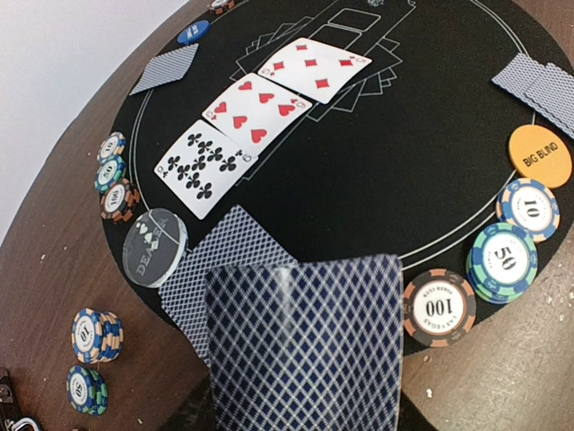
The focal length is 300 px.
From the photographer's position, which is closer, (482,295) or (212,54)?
(482,295)

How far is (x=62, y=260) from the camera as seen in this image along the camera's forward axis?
0.255 m

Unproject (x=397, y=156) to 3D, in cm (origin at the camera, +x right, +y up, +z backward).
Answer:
(6.6, 4.3, -18.2)

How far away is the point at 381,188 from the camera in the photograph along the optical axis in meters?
0.178

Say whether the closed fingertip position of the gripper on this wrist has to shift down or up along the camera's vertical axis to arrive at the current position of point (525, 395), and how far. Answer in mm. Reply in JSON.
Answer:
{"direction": "down", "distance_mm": 39}

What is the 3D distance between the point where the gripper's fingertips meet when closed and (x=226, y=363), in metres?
0.045

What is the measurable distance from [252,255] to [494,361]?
0.154 meters

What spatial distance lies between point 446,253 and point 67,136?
0.497m

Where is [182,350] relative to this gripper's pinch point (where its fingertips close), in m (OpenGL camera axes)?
(-0.076, -0.031, -0.087)

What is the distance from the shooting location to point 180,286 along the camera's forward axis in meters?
0.190

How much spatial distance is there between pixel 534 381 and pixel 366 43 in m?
0.280

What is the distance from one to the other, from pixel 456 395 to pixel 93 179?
14.71 inches

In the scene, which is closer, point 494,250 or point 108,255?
point 494,250

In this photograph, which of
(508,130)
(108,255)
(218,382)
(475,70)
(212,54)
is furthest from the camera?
(212,54)

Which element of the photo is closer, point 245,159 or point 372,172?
point 372,172

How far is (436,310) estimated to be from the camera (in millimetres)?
135

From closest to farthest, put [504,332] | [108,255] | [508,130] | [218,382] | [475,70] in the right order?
[218,382]
[504,332]
[508,130]
[475,70]
[108,255]

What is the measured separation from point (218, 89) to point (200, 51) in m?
0.094

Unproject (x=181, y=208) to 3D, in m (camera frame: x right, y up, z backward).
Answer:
(-0.086, 0.012, -0.218)

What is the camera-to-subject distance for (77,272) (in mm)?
240

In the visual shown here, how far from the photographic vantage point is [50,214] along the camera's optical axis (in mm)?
296

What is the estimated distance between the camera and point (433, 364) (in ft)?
0.445

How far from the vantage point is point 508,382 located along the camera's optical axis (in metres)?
0.118

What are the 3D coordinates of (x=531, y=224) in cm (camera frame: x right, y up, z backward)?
(13.4, 0.0, -13.5)

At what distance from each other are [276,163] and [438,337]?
149 millimetres

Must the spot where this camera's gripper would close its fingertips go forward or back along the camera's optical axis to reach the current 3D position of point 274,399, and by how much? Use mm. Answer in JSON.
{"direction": "back", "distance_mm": 36}

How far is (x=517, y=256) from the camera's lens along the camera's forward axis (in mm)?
130
